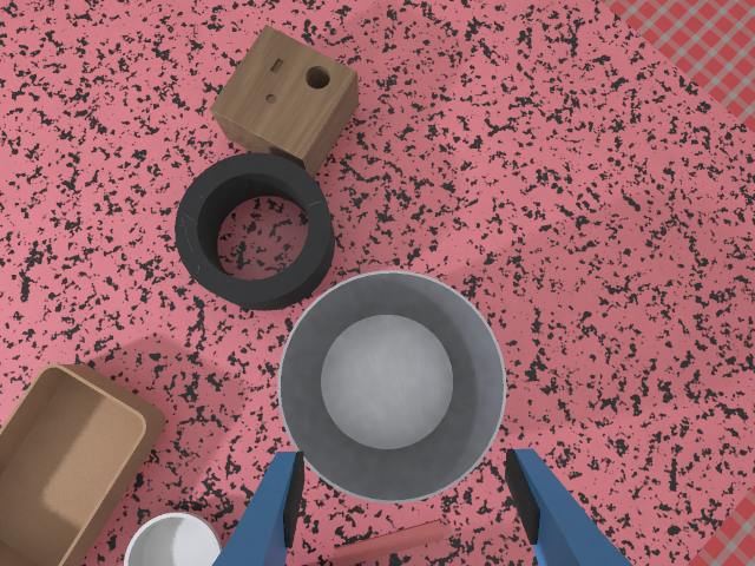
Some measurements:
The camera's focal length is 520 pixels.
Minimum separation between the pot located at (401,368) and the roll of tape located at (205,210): 1 inch
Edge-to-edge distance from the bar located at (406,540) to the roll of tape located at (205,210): 7 inches
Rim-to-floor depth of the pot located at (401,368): 3 inches
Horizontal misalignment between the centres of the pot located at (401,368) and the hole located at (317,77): 9 inches
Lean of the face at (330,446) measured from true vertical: 12 degrees
